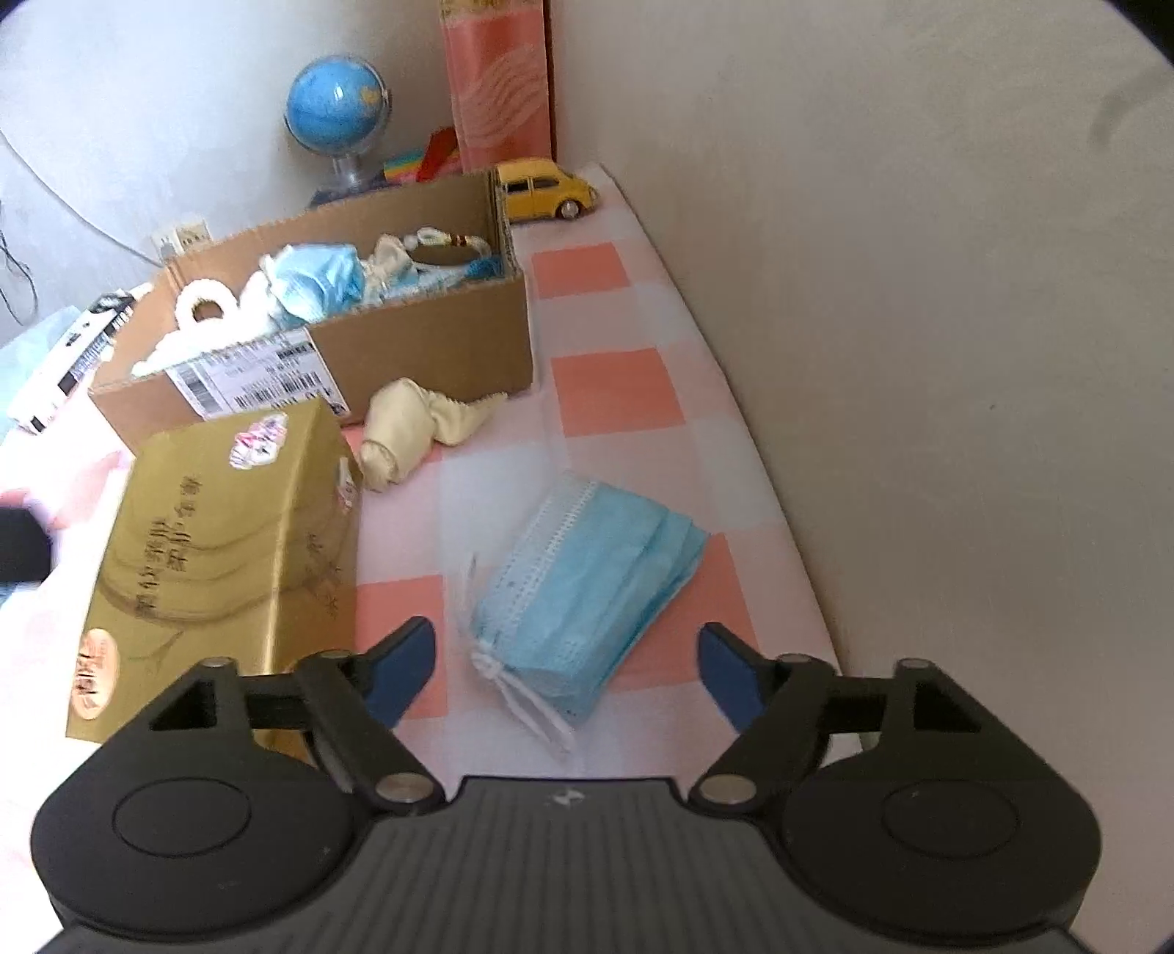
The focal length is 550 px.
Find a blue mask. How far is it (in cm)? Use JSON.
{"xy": [601, 558], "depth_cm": 17.3}
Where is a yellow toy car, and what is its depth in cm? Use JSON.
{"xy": [540, 190], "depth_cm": 35.8}
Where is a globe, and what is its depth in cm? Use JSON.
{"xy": [340, 104], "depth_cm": 74.6}
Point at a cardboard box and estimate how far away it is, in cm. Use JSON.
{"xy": [462, 343], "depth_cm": 23.1}
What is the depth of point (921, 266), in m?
0.12
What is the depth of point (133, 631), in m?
0.13
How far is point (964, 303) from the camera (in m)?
0.10
